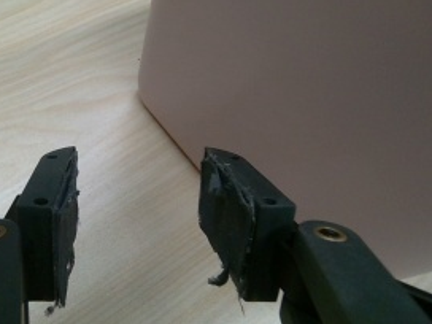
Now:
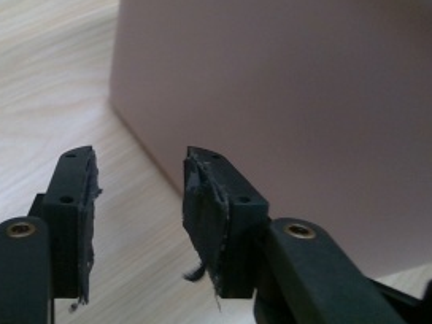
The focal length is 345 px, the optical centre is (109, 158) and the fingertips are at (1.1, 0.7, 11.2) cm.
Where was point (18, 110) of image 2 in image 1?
[47, 106]
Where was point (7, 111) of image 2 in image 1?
[36, 108]
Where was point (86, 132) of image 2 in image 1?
[116, 128]
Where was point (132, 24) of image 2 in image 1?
[162, 23]
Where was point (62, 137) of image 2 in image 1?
[92, 132]
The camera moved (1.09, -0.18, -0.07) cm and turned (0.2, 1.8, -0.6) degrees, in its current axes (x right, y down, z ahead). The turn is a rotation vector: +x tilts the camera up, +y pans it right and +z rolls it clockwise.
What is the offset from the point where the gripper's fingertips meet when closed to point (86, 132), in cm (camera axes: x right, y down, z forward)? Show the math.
In image 1: (116, 128)
Lens distortion: small
With the camera's turn undone = (116, 128) rotated by (-0.2, -1.8, 0.6) degrees = (105, 129)
Parallax in x = 105 − 86 = 19 px
Pixels from centre = 105 − 109 = -4 px
Depth = (focal length × move right − pixels from centre × move ahead) ÷ parallax = (345 × 1.09 − (-4) × (-0.07)) ÷ 19 = (376.05 − 0.28) ÷ 19 = 375.77 ÷ 19 = 19.8 cm
Right of the camera = (x − centre x) × depth ÷ focal length = (86 − 109) × 19.8 ÷ 345 = -1.3 cm
Down from the camera = (y − centre y) × depth ÷ focal length = (132 − 158) × 19.8 ÷ 345 = -1.5 cm
Offset = (right, down, depth) − fingertips = (-1.3, -1.5, 19.8) − (1.1, 0.7, 11.2) = (-2.4, -2.2, 8.6) cm
Between the fingers? no
